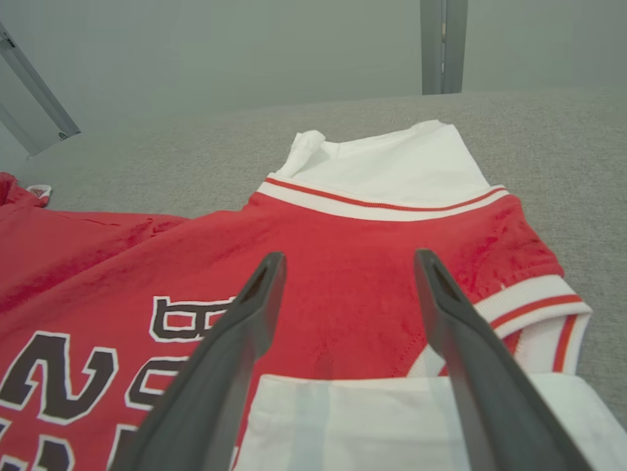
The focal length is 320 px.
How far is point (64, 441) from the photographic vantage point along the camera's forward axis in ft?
0.520

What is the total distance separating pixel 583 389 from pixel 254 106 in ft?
2.510

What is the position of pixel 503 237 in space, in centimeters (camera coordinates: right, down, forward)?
(9.1, 0.1, 14.8)

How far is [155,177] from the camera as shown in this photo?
0.319 metres

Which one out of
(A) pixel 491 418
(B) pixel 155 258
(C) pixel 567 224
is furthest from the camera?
(B) pixel 155 258

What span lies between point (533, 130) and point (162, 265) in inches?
11.23

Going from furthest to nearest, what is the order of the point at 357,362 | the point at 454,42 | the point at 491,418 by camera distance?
the point at 454,42 → the point at 357,362 → the point at 491,418

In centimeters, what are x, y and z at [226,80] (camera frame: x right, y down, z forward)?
(-19.3, -34.3, 72.4)

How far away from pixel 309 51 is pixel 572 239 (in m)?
0.603

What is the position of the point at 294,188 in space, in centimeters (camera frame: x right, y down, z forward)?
(-1.3, -3.2, 21.6)

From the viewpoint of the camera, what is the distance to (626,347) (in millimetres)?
121

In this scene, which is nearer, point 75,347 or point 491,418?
point 491,418

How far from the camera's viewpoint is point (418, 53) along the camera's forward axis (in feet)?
1.872

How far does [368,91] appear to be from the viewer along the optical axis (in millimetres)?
644

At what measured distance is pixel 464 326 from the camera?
7.4 cm

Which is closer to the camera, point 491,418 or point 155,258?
point 491,418

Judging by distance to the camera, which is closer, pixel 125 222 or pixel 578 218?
pixel 578 218

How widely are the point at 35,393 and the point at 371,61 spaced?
2.124ft

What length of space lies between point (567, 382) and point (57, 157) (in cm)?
58.2

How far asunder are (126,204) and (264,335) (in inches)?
10.39

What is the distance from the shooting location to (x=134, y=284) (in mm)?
209

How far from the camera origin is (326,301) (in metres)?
0.162

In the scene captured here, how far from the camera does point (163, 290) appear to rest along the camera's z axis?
0.203 m
